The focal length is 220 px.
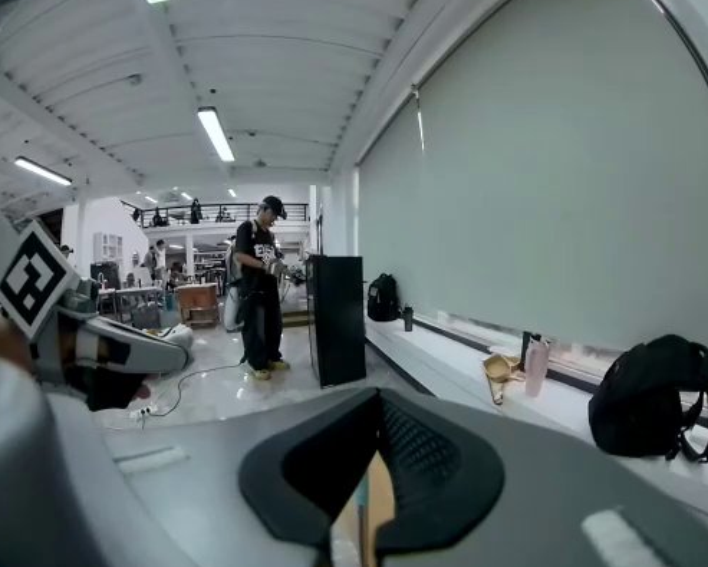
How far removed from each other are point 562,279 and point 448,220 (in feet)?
2.518

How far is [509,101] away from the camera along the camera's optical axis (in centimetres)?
71.5

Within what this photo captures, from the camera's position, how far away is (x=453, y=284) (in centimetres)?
126.4

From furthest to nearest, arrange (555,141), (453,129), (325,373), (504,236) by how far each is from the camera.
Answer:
1. (325,373)
2. (453,129)
3. (504,236)
4. (555,141)

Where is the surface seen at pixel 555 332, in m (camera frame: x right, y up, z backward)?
(0.808, -0.200, -0.658)

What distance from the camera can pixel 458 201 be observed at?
3.801 ft

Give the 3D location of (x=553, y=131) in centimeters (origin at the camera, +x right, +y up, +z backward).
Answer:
(78.7, 63.0, -55.9)

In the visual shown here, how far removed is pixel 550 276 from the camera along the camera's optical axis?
0.674m

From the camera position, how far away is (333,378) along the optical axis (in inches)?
64.74

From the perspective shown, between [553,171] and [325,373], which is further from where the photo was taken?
[325,373]

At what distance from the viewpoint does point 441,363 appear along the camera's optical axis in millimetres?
993

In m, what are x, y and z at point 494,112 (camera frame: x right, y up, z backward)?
(0.696, 0.890, -0.809)

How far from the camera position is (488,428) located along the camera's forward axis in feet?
0.188

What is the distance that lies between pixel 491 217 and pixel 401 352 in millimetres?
1004

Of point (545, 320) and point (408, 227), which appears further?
point (408, 227)

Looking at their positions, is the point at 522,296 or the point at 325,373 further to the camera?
the point at 325,373

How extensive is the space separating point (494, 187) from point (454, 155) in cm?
40.1

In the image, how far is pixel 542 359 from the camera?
529 millimetres

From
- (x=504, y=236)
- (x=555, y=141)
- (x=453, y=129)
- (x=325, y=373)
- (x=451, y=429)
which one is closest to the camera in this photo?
(x=451, y=429)

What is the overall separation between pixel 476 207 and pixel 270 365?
6.494ft

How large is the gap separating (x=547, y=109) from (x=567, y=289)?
76.4cm

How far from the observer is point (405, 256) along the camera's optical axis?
5.867 feet

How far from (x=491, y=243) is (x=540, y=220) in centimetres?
28.1
